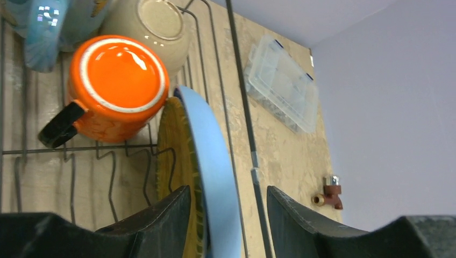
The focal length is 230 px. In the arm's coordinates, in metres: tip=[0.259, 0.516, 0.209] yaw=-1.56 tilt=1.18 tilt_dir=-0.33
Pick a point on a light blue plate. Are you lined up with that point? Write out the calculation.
Light blue plate: at (214, 161)
Going straight down, the gripper lands at: (221, 190)
Gap right in the image ~ -0.007 m
Gap up in the image ~ 0.018 m
Image right, in the arm's axes = (cos(yaw), sin(yaw)) = (cos(-1.56), sin(-1.56)) = (0.011, -1.000)
Image up, in the arm's axes = (-sin(yaw), cos(yaw)) = (1.000, 0.011)
Move = gap right * image right + gap up * image up = -0.007 * (0.011, -1.000) + 0.018 * (1.000, 0.011) = (0.018, 0.007) m
Goal = tip + move = (0.259, 0.516) + (0.018, 0.007) = (0.277, 0.523) m
Distance to move = sqrt(0.018**2 + 0.007**2) = 0.019 m
Lined up (within 0.02 m)? 0.019 < 0.02, so yes
